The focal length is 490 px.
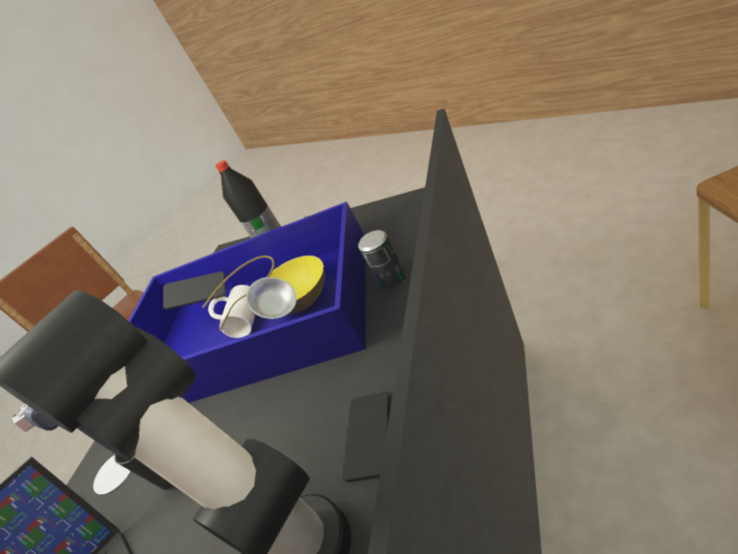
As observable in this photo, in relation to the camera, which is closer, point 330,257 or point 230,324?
point 230,324

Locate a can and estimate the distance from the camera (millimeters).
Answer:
[382, 259], 1029 millimeters

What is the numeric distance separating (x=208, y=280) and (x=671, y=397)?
131.7 cm

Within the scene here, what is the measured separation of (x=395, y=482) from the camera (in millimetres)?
518

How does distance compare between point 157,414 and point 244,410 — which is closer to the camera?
point 157,414

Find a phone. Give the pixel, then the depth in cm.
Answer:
[365,437], 80.6 cm

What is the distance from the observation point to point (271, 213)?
132.0 cm

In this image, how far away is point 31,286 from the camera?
2008mm

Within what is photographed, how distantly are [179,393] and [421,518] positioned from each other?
12.30 inches

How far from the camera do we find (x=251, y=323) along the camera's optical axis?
45.55 inches

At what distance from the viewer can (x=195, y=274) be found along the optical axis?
4.423 ft

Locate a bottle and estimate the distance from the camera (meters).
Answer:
[246, 201], 1.254 meters

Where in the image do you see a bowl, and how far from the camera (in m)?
[271,297], 1.087 m

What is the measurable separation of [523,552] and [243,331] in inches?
31.30

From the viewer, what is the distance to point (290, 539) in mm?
624

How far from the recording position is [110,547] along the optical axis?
2.788 ft

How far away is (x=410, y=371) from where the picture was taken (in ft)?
2.051

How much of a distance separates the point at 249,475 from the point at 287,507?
6.5 centimetres

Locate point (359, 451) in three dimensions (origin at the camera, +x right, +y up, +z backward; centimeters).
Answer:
(-1.6, -28.2, -79.1)

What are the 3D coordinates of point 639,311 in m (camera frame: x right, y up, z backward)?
(0.911, -0.116, -1.639)

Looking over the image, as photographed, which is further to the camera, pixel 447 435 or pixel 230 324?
pixel 230 324
